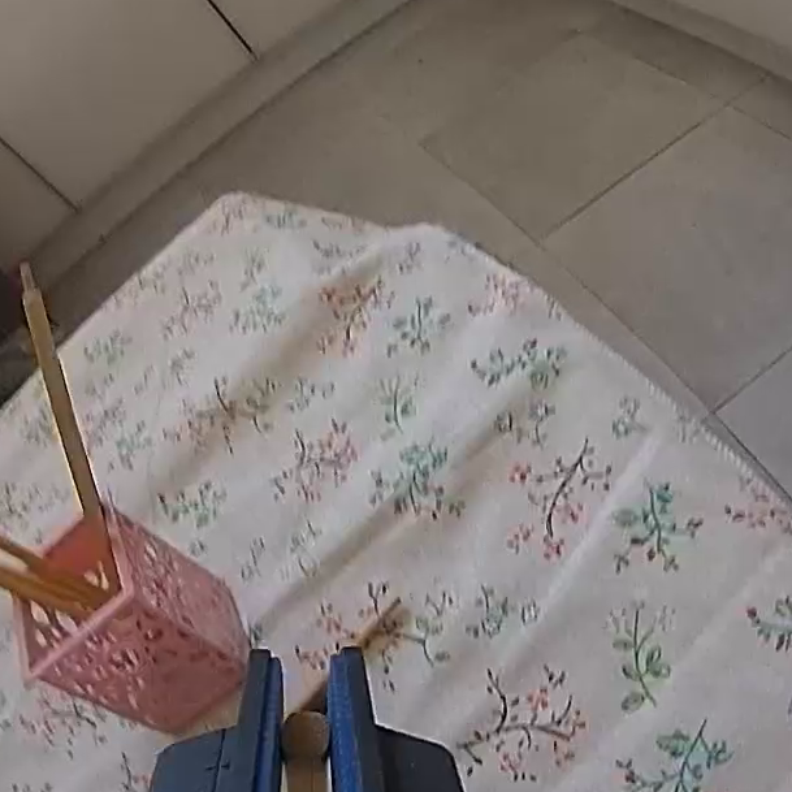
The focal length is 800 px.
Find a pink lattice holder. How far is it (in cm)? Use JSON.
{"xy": [164, 650], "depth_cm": 37.2}
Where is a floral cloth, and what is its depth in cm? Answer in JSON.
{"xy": [648, 667], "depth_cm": 30.0}
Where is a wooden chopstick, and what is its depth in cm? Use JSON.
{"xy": [20, 585], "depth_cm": 38.6}
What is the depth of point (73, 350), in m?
0.653
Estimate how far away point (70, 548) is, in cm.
39.5
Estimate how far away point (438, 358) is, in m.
0.441
